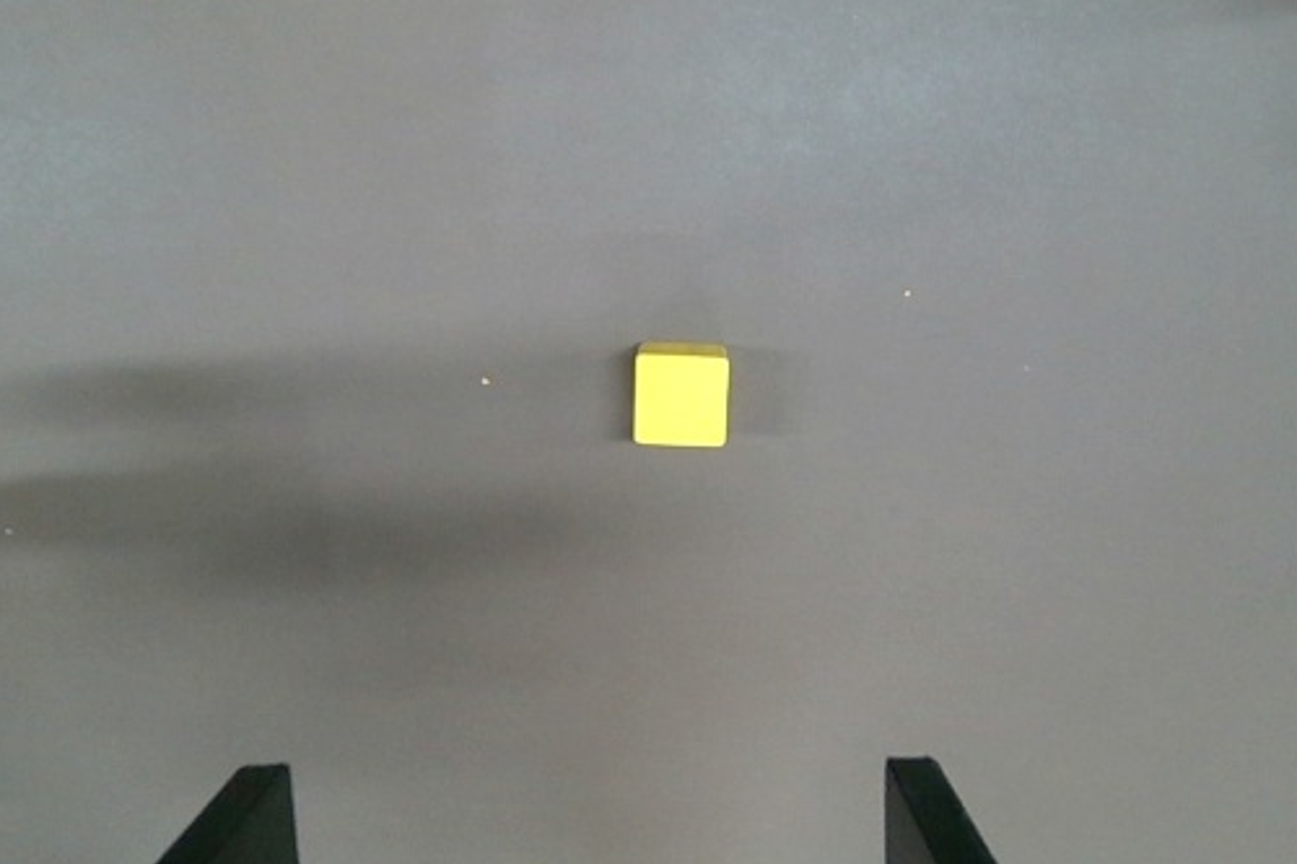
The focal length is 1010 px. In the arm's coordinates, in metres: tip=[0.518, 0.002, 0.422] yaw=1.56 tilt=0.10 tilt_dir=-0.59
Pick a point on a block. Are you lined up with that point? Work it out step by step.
Block: at (678, 398)
Spot straight below the gripper: (668, 385)
Gap right in the picture ≈ 0.005 m
Gap up in the picture ≈ -0.007 m
Picture right, in the arm's axes = (cos(yaw), sin(yaw)) = (cos(1.56), sin(1.56)) = (0.011, 1.000)
Picture up, in the arm's axes = (-sin(yaw), cos(yaw)) = (-1.000, 0.011)
Move = gap right × picture right + gap up × picture up = 0.005 × (0.011, 1.000) + (-0.007) × (-1.000, 0.011) = (0.007, 0.005) m
Goal = tip + move = (0.518, 0.002) + (0.007, 0.005) = (0.525, 0.007) m
Length of the move = √(0.007² + 0.005²) = 0.009 m
Lined up (within 0.02 m)? 0.009 < 0.02, so yes
